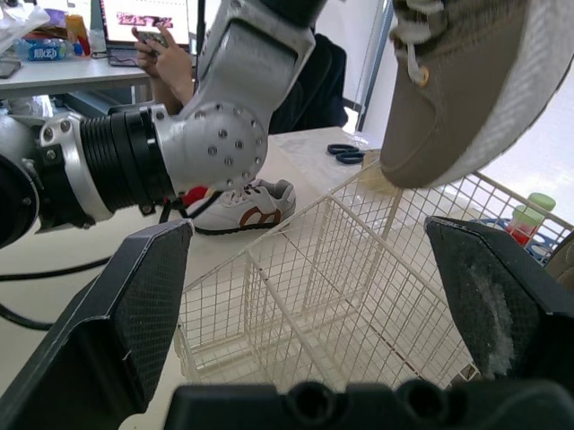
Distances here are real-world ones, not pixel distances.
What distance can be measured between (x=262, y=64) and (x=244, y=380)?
286mm

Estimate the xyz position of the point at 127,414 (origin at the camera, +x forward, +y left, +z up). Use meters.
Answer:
(0.068, 0.032, -0.040)

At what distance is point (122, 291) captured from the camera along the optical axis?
6.3cm

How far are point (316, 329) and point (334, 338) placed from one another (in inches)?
0.87

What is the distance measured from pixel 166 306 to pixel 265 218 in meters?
0.436

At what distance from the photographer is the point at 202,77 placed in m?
0.213

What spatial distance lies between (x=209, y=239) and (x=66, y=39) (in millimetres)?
1255

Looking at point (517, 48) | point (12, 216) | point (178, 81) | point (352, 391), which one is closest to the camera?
point (352, 391)

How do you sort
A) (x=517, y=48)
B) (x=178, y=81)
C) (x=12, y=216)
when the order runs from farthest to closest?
(x=178, y=81) > (x=12, y=216) > (x=517, y=48)

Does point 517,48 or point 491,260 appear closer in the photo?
point 491,260

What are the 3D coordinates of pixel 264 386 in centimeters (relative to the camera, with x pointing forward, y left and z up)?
(4.8, 0.3, -2.4)

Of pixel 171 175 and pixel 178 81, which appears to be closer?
pixel 171 175

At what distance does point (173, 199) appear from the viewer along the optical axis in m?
0.228

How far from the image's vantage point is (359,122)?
1185 mm

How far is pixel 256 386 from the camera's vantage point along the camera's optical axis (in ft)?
0.161

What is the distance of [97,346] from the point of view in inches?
2.37

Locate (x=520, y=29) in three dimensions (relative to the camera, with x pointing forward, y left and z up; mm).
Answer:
(130, -88, 69)

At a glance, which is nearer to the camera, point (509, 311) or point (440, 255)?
point (509, 311)

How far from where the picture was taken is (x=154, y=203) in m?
0.225

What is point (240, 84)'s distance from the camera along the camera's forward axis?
0.683ft

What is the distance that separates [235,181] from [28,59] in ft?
4.485

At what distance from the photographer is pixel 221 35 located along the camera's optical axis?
0.657ft
